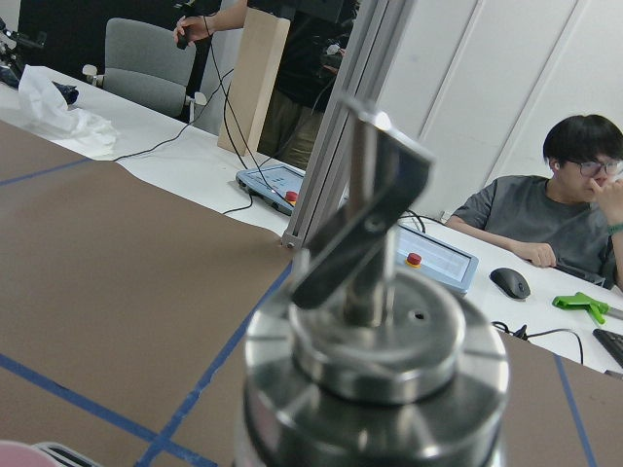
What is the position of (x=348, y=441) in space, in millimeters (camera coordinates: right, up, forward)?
(10, -60, 130)

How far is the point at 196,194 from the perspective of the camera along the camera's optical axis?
1013 mm

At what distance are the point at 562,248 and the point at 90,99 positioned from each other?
150.6 centimetres

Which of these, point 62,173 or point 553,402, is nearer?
point 553,402

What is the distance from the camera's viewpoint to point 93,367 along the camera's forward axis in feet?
1.289

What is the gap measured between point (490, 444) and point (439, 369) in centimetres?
2.8

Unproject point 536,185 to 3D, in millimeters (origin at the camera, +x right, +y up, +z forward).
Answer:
(743, 155, 1491)

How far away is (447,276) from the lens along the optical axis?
95.5 centimetres

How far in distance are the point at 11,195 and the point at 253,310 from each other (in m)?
0.363

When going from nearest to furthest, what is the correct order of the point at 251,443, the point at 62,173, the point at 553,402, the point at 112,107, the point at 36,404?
the point at 251,443
the point at 36,404
the point at 553,402
the point at 62,173
the point at 112,107

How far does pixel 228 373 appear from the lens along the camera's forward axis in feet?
1.426

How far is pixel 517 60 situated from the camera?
219.9cm

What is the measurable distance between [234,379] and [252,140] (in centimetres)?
102.2

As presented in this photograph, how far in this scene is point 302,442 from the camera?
0.439 ft

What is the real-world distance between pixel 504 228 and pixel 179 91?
181.8 centimetres

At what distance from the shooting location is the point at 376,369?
136mm

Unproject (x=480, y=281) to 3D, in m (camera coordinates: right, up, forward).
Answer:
(0.392, -0.116, 1.054)

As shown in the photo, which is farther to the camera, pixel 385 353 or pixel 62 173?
pixel 62 173

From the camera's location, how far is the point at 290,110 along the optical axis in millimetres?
1679

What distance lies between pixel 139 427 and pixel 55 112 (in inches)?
36.96

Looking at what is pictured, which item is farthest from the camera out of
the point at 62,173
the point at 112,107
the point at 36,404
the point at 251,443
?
the point at 112,107

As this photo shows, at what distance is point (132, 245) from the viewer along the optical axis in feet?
1.887

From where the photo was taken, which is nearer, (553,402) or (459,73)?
(553,402)
